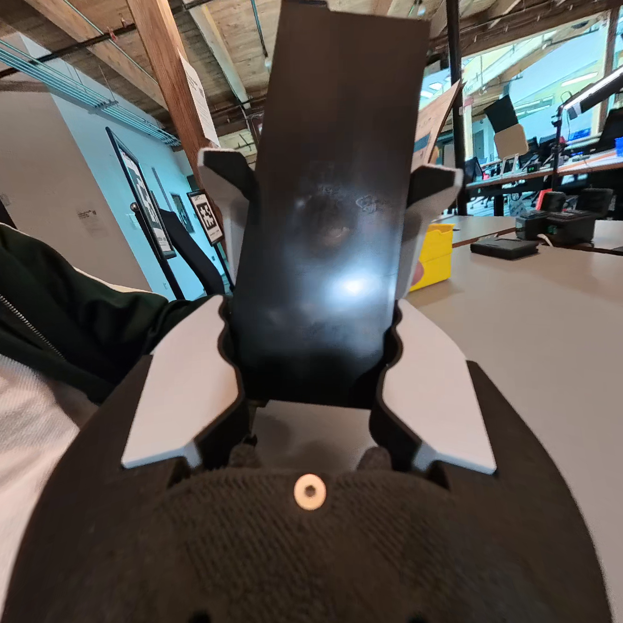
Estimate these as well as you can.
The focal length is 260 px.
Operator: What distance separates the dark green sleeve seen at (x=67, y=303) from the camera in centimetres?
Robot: 30.5 cm
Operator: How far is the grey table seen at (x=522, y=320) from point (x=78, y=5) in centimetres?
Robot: 477.5 cm
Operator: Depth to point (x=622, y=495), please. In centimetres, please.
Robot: 15.1 cm
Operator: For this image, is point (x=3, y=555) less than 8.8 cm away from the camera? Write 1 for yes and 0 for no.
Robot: 0
